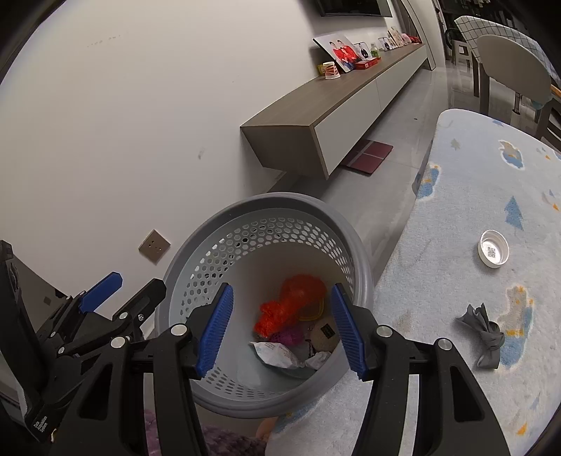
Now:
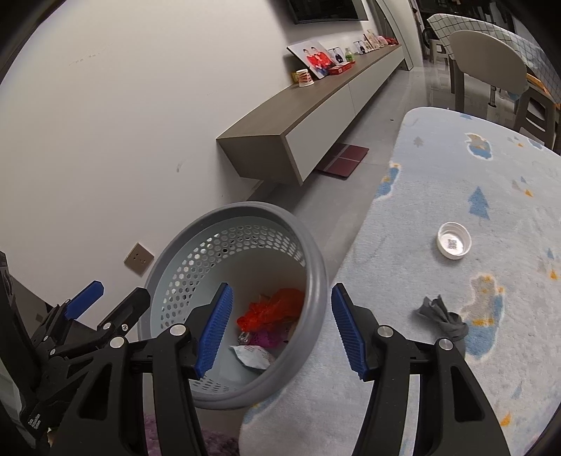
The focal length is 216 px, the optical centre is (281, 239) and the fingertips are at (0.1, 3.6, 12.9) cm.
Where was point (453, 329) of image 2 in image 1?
[492, 338]
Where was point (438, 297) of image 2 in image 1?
[482, 306]
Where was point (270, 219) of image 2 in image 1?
[306, 212]
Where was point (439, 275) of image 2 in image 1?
[480, 283]
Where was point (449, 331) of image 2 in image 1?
[488, 340]
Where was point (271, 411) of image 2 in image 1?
[306, 420]
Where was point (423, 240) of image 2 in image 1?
[465, 247]
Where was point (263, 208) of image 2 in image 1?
[301, 201]
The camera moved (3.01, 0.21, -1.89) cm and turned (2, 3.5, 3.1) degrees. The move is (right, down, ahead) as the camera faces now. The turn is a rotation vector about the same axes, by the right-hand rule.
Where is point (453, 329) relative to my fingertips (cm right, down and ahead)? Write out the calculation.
Same point in image 1: (492, 338)
Lens distortion: too large to triangulate
Depth ≈ 12.0 cm
Right of the camera ≈ 13.7 cm
Down from the camera ≈ 7.1 cm
From the fingertips = (right, down, depth) - fingertips = (13.7, 7.1, 12.0) - (0.1, 3.6, 12.9) = (13.6, 3.5, -0.9) cm
Would closing now pinch that exact spot? no
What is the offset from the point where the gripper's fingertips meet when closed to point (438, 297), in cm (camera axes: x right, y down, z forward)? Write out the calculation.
Same point in image 1: (482, 306)
Lens distortion: too large to triangulate
Depth ≈ 13.8 cm
Right of the camera ≈ 12.9 cm
Down from the camera ≈ 4.7 cm
From the fingertips = (right, down, depth) - fingertips = (12.9, 4.7, 13.8) - (0.1, 3.6, 12.9) = (12.8, 1.1, 0.9) cm
Would closing now pinch that exact spot? no
